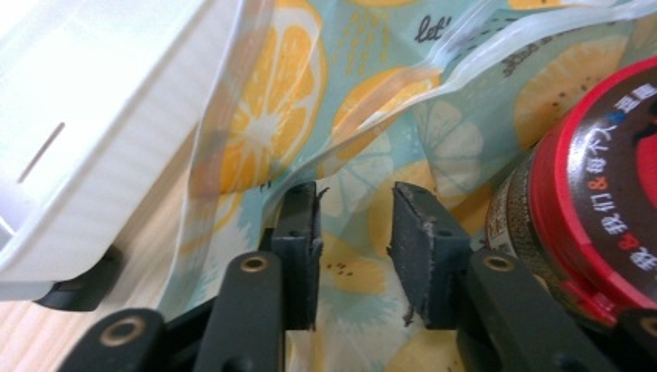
depth at the spot at pixel (155, 45) (centimeters): 18.5
farther target (the tub at (597, 192), the spot at pixel (155, 188)): spot at pixel (155, 188)
the spot at pixel (598, 239) camera depth (centimeters): 7.3
distance from the tub at (597, 192) to the spot at pixel (586, 134) (centimeters): 1.5
